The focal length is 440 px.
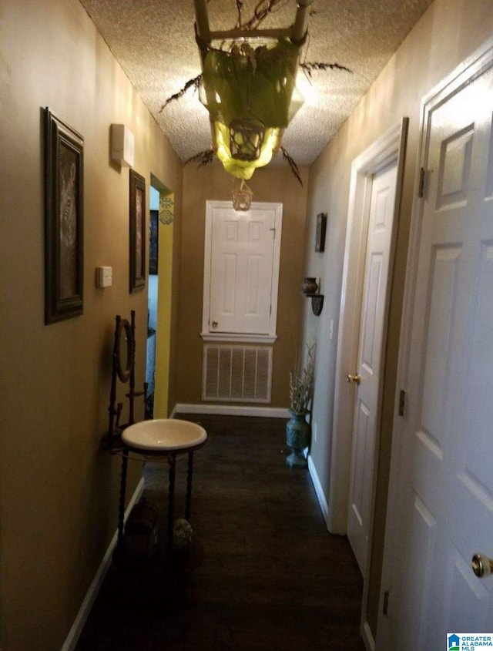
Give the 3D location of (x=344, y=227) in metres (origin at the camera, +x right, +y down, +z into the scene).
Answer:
(0.59, -0.58, 2.63)

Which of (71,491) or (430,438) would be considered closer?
(430,438)

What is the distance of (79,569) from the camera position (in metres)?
1.82

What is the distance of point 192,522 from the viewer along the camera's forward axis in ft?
8.75

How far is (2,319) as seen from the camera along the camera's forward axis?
1.14m

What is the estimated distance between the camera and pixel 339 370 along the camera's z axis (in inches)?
102

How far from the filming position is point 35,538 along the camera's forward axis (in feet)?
4.55

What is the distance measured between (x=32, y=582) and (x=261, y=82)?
1724 millimetres

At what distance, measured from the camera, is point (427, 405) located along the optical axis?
1378 millimetres

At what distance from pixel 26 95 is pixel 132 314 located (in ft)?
4.48

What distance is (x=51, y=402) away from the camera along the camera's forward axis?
1.47 metres

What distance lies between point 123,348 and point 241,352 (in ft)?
7.79

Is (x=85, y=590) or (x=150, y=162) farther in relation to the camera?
(x=150, y=162)

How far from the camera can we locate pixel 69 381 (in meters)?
1.63

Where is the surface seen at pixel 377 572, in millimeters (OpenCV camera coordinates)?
(530, 1003, 1793)

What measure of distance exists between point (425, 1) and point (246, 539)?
2.60m

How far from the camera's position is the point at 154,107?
2637 millimetres

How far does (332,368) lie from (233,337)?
1.81 metres

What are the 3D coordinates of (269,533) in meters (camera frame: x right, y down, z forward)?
(0.13, 1.23, 2.61)

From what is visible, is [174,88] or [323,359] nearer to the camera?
[174,88]

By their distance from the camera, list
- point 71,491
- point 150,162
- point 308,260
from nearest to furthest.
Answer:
1. point 71,491
2. point 150,162
3. point 308,260

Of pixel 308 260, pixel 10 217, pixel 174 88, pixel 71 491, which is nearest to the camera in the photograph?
pixel 10 217

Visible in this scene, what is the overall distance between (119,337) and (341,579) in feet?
5.43
